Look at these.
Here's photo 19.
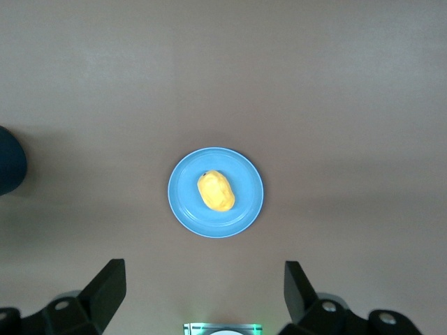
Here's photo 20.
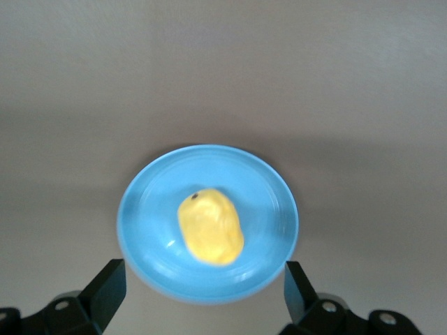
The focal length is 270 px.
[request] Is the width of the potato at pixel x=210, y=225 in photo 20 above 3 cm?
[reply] yes
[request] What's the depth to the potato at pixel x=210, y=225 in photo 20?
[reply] The potato at pixel x=210, y=225 in photo 20 sits about 26.2 cm away.
